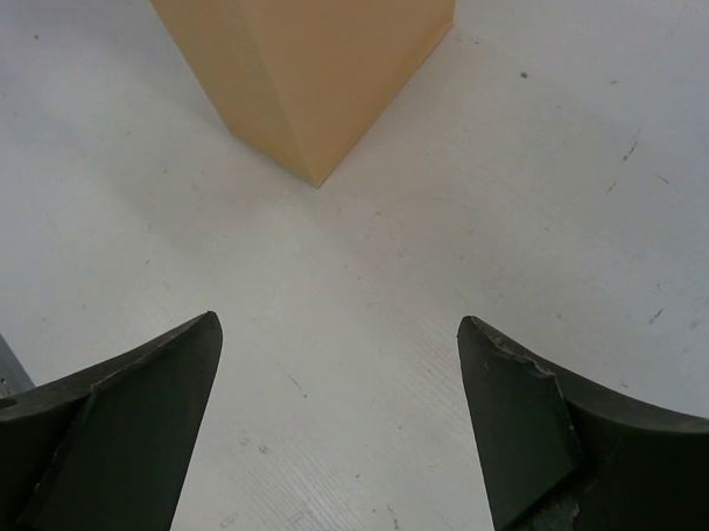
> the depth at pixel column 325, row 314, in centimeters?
approximately 35.4 centimeters
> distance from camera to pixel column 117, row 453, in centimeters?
approximately 8.6 centimeters
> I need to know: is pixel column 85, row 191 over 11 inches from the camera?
yes
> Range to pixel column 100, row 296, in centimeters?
approximately 39.1 centimeters
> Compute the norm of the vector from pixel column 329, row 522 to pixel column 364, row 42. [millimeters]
approximately 334 millimeters
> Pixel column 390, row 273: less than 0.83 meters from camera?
yes
